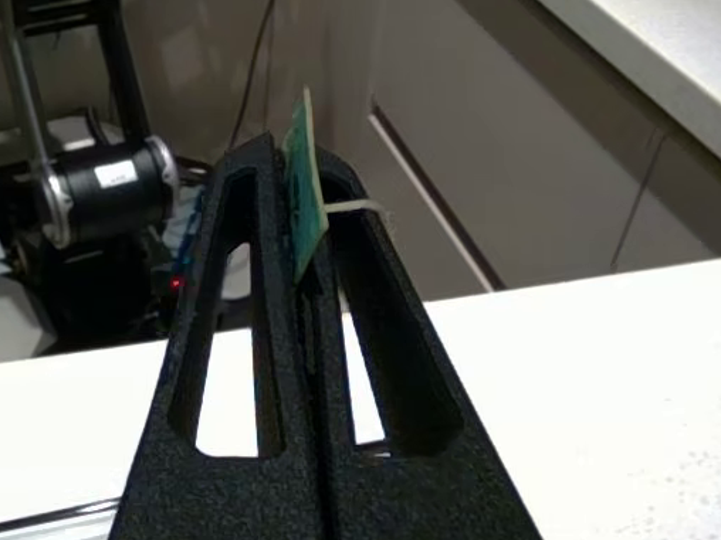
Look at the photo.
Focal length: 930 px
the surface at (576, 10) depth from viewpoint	90.3cm
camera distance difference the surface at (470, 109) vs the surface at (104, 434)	73.2cm
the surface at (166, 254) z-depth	135.8cm
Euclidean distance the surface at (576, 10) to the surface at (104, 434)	65.3cm
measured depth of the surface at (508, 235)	113.7cm
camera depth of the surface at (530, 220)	108.2cm
